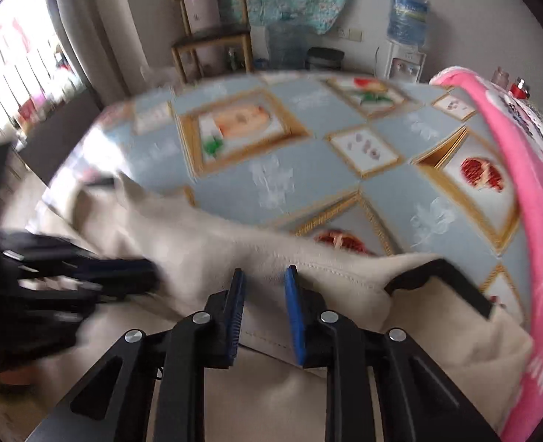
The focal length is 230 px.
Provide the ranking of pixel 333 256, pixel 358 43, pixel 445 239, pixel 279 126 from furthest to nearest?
pixel 358 43 → pixel 279 126 → pixel 445 239 → pixel 333 256

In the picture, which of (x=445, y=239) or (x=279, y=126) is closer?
(x=445, y=239)

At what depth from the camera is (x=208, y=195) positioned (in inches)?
7.60

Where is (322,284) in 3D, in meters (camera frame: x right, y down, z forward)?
(0.027, 0.034, 0.116)

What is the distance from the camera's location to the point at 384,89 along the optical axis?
0.282 m

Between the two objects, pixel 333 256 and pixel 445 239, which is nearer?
pixel 333 256

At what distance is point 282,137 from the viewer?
0.747 feet

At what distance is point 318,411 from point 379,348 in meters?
0.061

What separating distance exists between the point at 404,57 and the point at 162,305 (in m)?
1.646

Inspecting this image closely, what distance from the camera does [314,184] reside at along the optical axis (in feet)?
0.631

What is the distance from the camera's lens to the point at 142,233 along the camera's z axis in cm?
14.6

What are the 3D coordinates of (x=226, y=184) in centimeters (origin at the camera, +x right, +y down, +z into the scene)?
(-4.0, -3.2, 19.8)

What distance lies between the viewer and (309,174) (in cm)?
19.9

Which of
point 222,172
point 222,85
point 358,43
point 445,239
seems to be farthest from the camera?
point 358,43

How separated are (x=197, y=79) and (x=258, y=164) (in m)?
1.444

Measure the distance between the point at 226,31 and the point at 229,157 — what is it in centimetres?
107.5

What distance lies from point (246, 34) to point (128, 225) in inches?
42.41

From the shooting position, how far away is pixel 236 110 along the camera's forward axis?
0.262 meters

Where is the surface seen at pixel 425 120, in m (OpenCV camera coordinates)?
(0.210, -0.134, 0.233)

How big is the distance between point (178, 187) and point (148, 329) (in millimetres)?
132

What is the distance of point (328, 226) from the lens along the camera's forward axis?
170 mm

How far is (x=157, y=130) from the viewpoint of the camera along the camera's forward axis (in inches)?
10.25
